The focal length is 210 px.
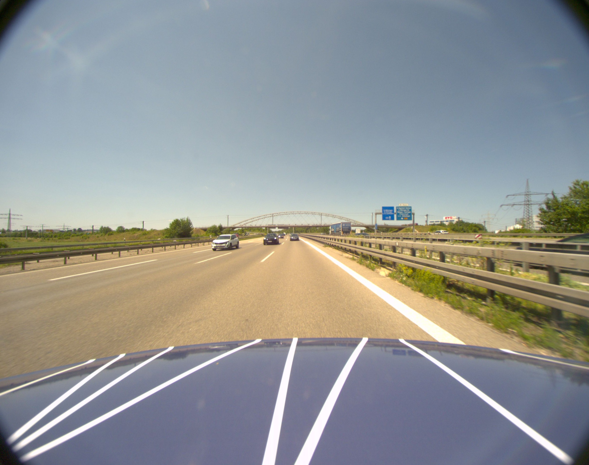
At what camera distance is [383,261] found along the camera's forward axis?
26.2ft

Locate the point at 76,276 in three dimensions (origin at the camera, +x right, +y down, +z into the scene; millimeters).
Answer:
(-9868, 1892, 9296)

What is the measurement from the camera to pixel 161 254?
772 inches

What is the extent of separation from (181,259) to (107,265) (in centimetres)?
397

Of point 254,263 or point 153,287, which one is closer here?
point 153,287

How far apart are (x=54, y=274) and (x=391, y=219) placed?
73.1m

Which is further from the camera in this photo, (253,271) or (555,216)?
(555,216)

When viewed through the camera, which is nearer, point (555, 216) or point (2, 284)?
point (2, 284)

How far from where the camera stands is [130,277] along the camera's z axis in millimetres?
8742

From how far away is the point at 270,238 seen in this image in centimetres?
2811

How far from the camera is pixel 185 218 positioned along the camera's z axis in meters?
65.9

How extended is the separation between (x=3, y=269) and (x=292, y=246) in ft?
68.1

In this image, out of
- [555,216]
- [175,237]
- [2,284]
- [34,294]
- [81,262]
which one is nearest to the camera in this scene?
[34,294]

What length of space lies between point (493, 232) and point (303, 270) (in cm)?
5070

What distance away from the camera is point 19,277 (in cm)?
971

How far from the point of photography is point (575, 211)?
27504mm

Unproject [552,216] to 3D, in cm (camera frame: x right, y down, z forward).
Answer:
(3838, -279, 3093)

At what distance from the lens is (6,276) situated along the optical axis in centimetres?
1009

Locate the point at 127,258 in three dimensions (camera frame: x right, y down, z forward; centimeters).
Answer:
(-1322, 189, 1627)

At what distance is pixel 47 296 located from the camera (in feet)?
20.2

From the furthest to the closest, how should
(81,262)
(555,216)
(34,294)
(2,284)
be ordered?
(555,216) > (81,262) > (2,284) > (34,294)

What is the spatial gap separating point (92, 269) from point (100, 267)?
39.2 inches

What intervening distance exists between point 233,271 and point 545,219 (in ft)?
154
